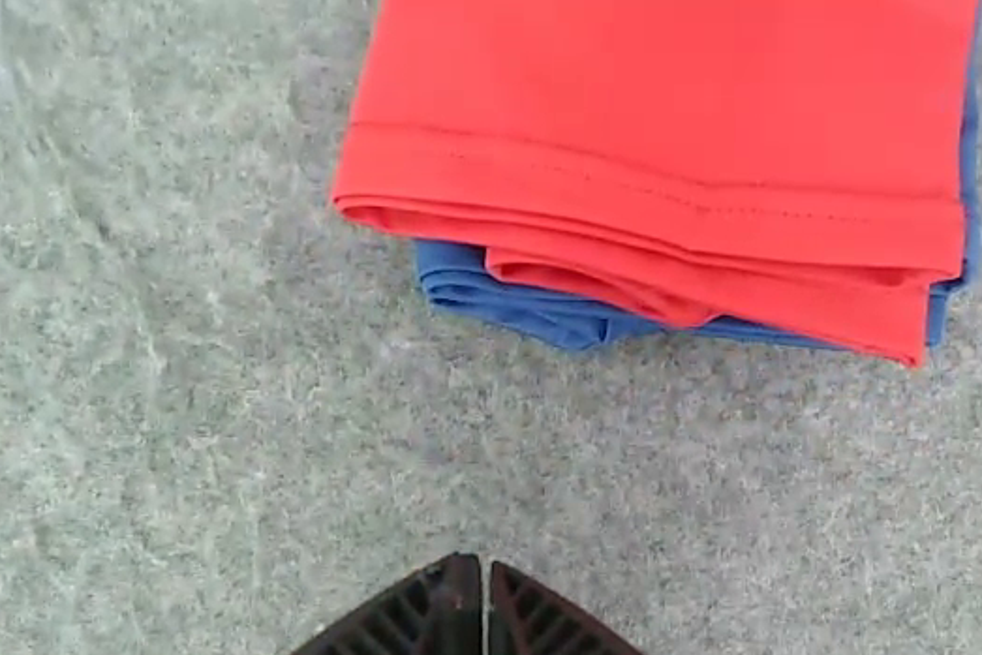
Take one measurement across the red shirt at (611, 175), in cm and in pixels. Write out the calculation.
Physical span: about 14.6 cm
Opposite edges: (335, 173), (973, 178)
Span in pixels = sqrt((973 - 335)^2 + (178 - 173)^2) = 638 px
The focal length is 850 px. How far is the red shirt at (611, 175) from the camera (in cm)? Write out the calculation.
Depth = focal length * physical span / span in pixels = 850 * 14.6 / 638 = 19.5 cm
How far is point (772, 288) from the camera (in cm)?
18.4
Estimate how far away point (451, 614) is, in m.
0.118
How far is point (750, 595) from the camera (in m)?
0.251
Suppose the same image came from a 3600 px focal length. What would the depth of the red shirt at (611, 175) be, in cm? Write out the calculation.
Depth = focal length * physical span / span in pixels = 3600 * 14.6 / 638 = 82.4 cm
